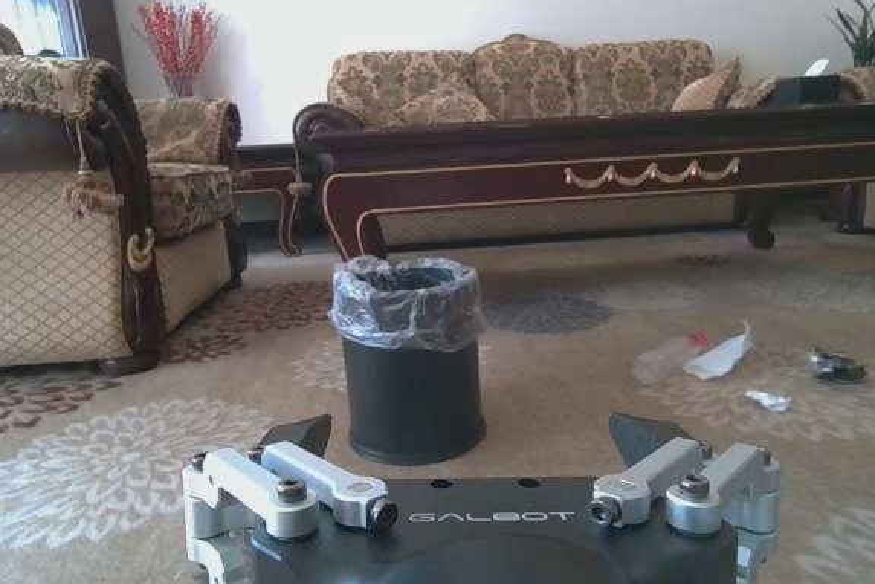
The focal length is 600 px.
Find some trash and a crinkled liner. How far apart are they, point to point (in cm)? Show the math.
Trash: pixel (718, 363), depth ≈ 118.7 cm
Crinkled liner: pixel (423, 303), depth ≈ 84.8 cm
Gap in the image plane ≈ 58.6 cm
Depth gap = 118.7 - 84.8 = 33.9 cm
Total distance = √(gap in the image plane² + depth gap²) = √(58.6² + 33.9²) = 67.7 cm
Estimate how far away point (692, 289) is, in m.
1.81
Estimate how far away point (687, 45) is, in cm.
322.5
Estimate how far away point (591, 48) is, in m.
3.24
